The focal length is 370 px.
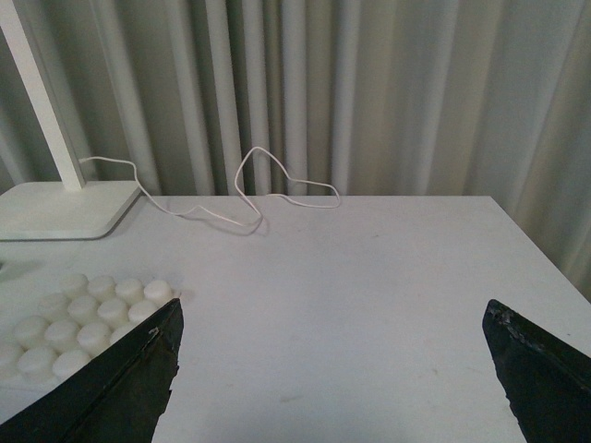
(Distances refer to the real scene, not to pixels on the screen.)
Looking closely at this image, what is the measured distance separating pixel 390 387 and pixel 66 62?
62.4 centimetres

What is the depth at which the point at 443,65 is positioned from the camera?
0.524 metres

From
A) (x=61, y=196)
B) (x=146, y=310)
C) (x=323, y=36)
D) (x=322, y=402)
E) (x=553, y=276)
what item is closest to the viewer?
(x=322, y=402)

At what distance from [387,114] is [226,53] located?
0.261 metres

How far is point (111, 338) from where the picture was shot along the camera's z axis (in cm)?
32.1

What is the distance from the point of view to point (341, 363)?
325 millimetres

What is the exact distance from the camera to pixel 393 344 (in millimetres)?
342

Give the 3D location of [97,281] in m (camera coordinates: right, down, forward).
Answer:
(-0.210, 0.058, 0.387)

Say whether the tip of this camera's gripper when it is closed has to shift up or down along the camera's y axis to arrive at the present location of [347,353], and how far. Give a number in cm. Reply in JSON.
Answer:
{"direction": "down", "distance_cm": 9.3}

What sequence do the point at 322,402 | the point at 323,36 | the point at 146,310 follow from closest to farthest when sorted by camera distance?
the point at 322,402 → the point at 146,310 → the point at 323,36

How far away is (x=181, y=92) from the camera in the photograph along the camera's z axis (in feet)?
1.825

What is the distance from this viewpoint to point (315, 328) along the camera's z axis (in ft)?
1.180

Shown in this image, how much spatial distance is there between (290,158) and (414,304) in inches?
12.42

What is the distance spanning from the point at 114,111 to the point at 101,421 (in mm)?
631

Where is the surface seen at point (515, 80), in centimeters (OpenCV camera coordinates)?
(32.8, -21.7, 54.3)

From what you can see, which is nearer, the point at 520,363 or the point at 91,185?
the point at 520,363

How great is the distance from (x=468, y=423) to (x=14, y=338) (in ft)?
1.322

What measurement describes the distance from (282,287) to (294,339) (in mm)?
76

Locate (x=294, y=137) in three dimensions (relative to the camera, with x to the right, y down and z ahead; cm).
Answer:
(-0.3, -14.0, 57.8)

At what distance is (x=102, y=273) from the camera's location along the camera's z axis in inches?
17.14

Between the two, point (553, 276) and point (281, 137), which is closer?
point (553, 276)

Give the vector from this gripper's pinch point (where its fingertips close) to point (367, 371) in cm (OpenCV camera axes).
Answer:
(5.4, 10.4, 21.6)

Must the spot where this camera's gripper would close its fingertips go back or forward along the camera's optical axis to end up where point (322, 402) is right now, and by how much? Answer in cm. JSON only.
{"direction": "forward", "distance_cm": 19.2}

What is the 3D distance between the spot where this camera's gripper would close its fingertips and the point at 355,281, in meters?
0.328

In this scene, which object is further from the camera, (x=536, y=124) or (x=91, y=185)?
(x=91, y=185)

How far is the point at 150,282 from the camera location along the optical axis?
1.379 feet

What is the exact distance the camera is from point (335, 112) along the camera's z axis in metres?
0.567
